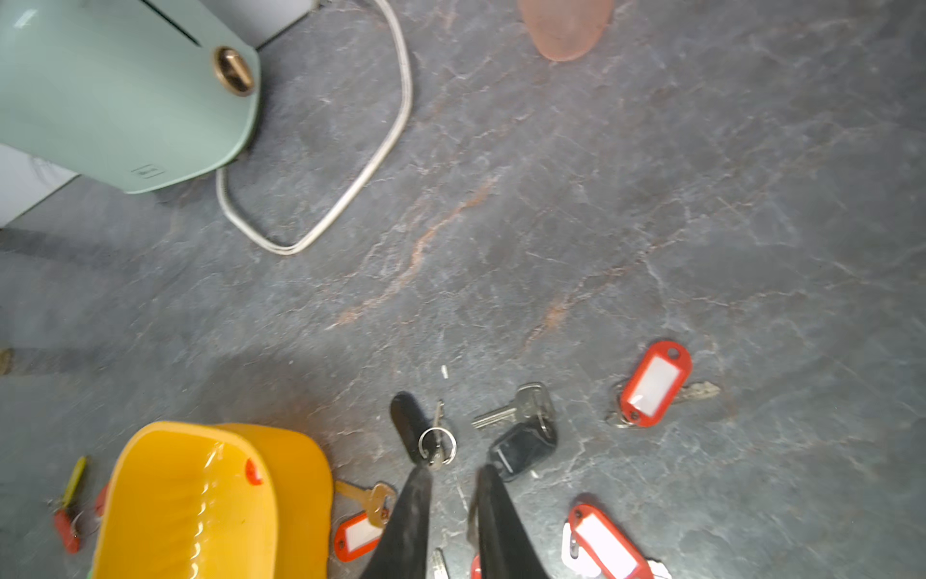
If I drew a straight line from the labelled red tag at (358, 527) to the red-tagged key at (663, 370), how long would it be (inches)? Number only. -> 8.9
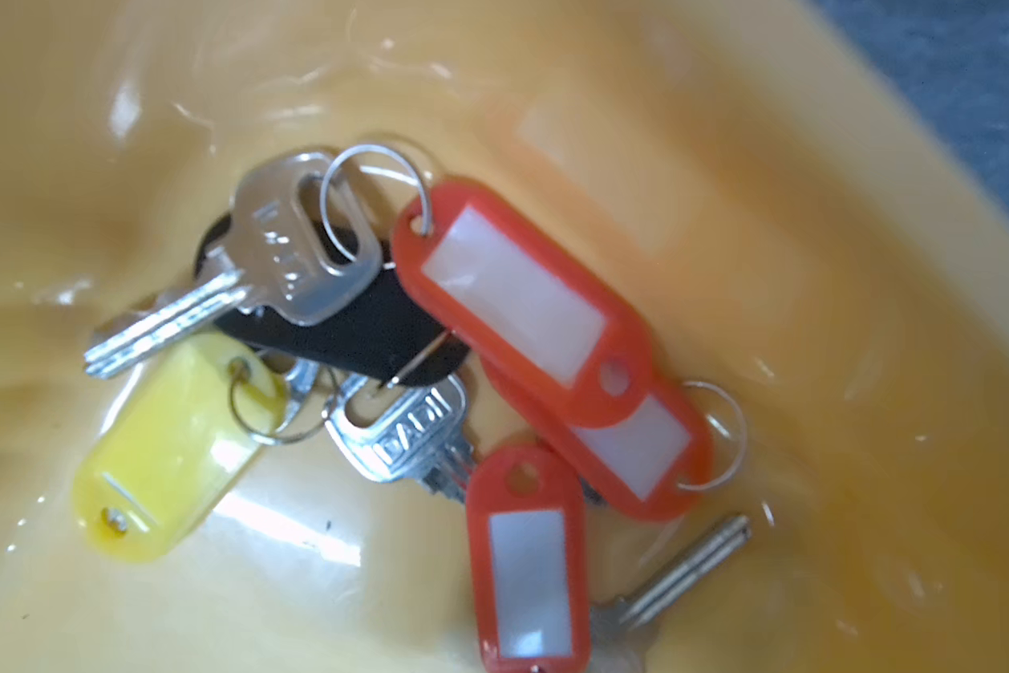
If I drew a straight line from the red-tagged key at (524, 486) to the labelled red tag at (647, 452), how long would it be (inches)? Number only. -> 0.9
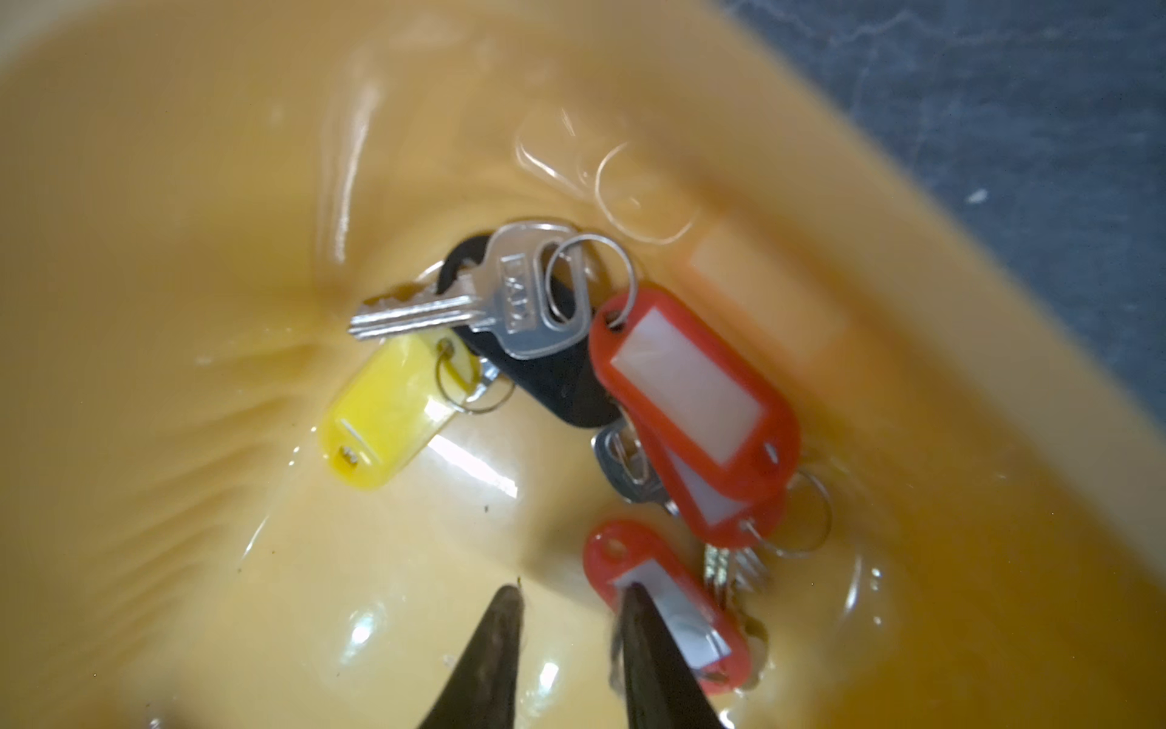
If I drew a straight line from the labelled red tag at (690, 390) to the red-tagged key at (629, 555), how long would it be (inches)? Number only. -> 1.6
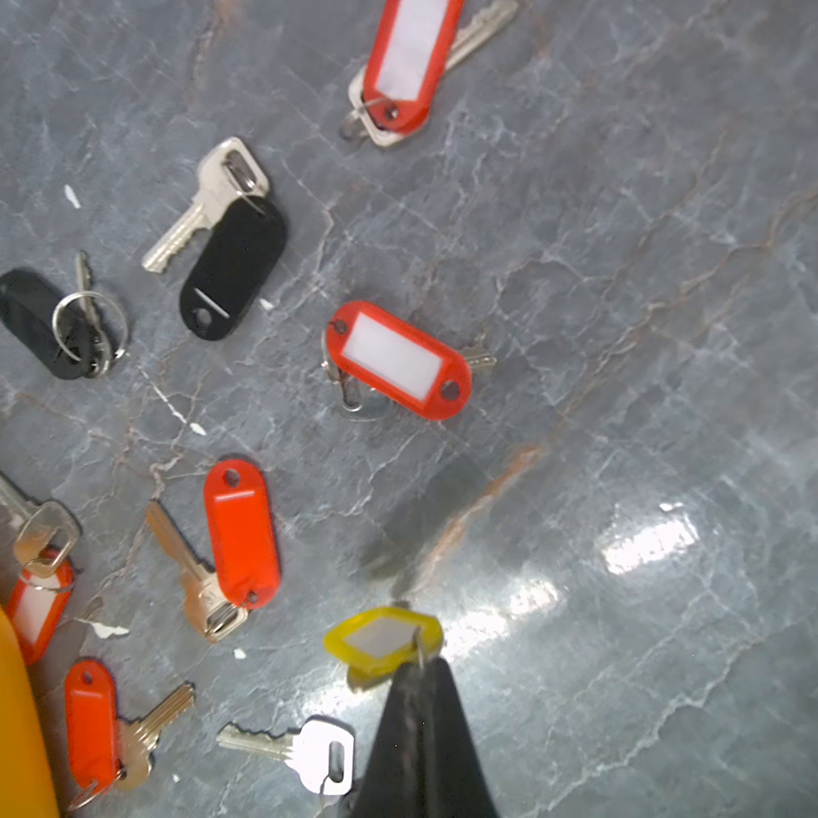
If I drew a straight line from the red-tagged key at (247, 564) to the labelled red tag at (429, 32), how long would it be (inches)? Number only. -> 6.7
